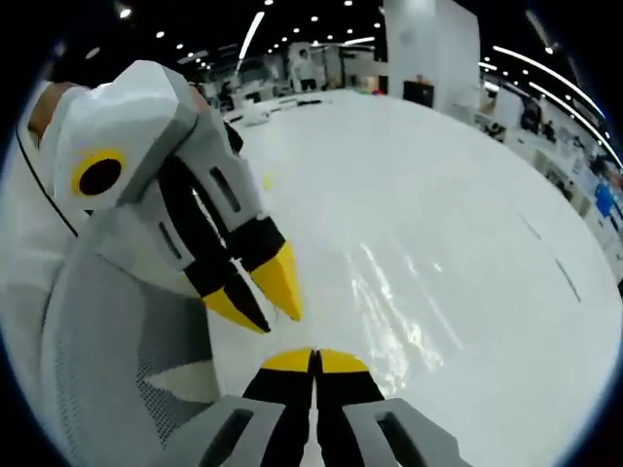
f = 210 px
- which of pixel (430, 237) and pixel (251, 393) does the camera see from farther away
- pixel (430, 237)
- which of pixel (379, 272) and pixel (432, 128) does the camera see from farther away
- pixel (432, 128)
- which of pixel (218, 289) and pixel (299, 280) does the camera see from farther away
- pixel (299, 280)
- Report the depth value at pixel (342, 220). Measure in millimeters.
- 247 mm
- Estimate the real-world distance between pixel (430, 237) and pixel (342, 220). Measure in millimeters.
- 110 mm
